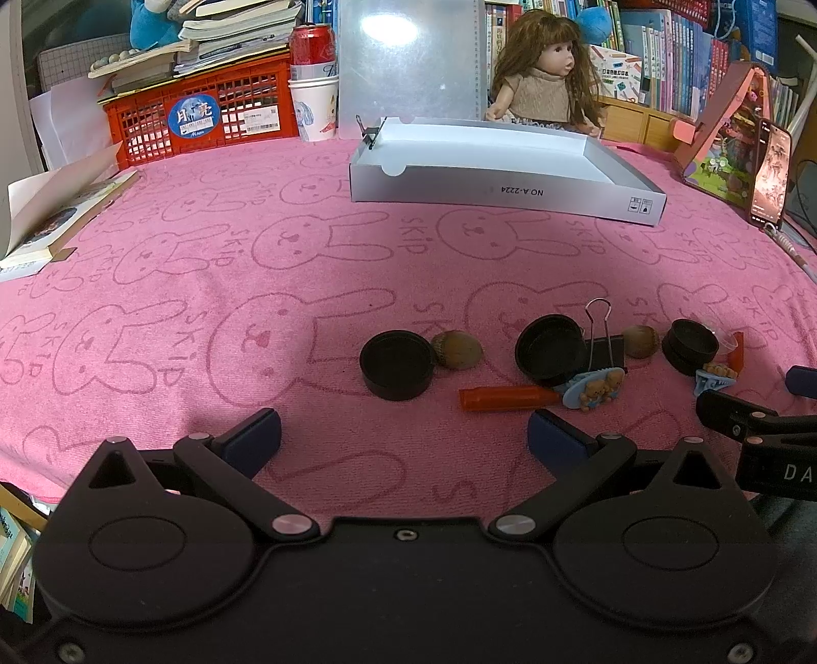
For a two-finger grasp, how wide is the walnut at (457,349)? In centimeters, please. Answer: The walnut at (457,349) has a width of 2.1 cm.
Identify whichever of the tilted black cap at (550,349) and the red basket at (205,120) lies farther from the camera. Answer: Between the tilted black cap at (550,349) and the red basket at (205,120), the one lying at greater depth is the red basket.
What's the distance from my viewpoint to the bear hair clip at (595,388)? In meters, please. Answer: The bear hair clip at (595,388) lies at roughly 0.155 m from the camera.
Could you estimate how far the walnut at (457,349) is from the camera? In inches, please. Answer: The walnut at (457,349) has a depth from the camera of 6.8 in.
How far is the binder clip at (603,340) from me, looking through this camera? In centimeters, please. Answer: The binder clip at (603,340) sits 17.3 cm from the camera.
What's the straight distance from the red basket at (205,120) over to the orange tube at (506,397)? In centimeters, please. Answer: Measured in 3D, the distance from the red basket at (205,120) to the orange tube at (506,397) is 64.2 cm.
